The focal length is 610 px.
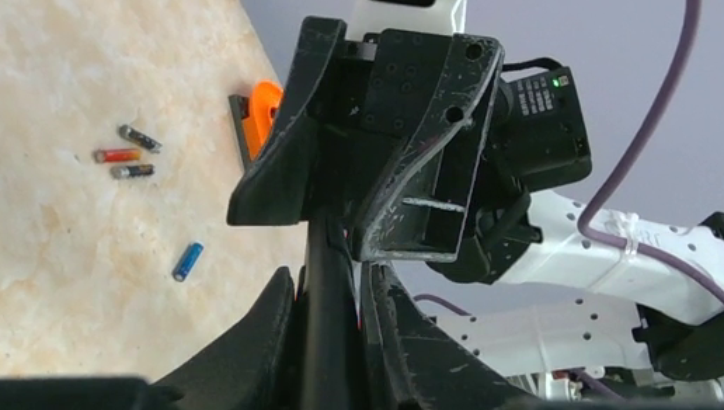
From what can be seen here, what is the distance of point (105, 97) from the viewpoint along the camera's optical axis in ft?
1.65

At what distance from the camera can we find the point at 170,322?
1.651 ft

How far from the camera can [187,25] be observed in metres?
0.64

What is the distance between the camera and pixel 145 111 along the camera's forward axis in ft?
1.78

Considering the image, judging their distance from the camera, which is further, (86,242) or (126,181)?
(126,181)

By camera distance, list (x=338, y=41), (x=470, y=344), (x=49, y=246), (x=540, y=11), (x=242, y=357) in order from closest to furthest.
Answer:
(x=242, y=357), (x=338, y=41), (x=49, y=246), (x=470, y=344), (x=540, y=11)

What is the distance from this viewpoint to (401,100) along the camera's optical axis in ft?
0.94

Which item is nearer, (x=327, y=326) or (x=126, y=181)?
(x=327, y=326)

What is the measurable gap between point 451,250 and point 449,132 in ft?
0.19

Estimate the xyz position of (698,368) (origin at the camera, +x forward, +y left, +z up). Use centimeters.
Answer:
(51.0, -27.8, -13.5)

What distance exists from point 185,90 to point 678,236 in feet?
1.52

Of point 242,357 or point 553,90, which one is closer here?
point 242,357

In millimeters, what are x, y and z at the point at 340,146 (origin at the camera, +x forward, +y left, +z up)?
(297, 11, 28)

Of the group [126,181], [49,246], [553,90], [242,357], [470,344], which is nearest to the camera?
[242,357]

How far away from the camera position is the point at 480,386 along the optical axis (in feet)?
0.27

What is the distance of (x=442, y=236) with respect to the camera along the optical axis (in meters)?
0.28

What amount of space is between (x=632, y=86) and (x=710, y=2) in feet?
0.40

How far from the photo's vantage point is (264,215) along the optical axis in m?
0.25

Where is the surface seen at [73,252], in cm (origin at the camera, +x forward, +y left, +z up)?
(43.4, 21.1, -3.4)

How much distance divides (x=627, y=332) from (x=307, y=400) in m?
0.51

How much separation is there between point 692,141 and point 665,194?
0.08m

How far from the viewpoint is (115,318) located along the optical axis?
0.45 m

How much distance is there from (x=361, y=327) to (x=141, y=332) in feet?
1.33
